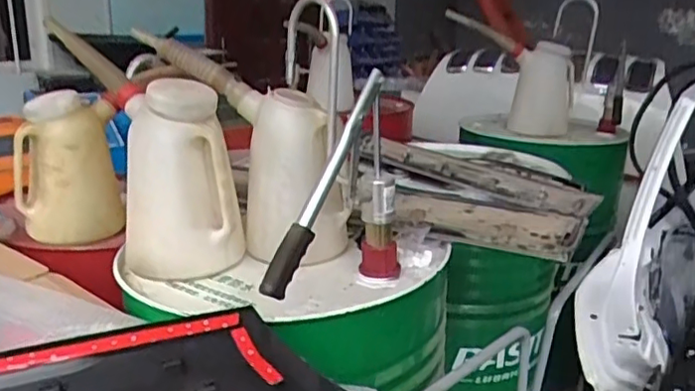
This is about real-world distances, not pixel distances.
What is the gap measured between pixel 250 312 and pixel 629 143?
1776mm

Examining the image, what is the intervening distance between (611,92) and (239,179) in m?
1.391

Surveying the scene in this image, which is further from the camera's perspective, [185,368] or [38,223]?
[38,223]

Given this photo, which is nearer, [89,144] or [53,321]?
[53,321]

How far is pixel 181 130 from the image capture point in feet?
3.042

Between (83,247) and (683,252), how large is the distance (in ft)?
5.682

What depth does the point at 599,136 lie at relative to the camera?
210.7 cm

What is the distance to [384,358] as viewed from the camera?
0.912 meters

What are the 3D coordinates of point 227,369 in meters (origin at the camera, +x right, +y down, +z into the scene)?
(-0.137, 0.200, 0.698)

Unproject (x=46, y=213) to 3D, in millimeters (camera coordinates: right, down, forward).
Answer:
(-609, 37, 1231)

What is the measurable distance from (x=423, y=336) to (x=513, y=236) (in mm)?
238

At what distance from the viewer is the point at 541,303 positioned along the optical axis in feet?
5.002

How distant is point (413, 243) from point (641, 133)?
1.526 metres

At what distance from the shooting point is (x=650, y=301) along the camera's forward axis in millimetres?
1628

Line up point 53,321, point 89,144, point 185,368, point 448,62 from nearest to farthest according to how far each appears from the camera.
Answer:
point 185,368 → point 53,321 → point 89,144 → point 448,62

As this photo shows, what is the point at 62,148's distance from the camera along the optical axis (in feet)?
3.948

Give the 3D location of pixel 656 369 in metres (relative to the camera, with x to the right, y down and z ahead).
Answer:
(0.865, 0.487, 1.703)

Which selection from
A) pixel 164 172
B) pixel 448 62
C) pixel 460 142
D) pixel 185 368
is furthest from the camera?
pixel 448 62

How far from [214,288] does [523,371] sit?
0.974 m

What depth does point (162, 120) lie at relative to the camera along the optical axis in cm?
92.0

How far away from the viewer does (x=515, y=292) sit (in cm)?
146.6

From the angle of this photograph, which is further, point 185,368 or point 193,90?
point 193,90

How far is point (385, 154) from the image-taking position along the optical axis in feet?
5.447
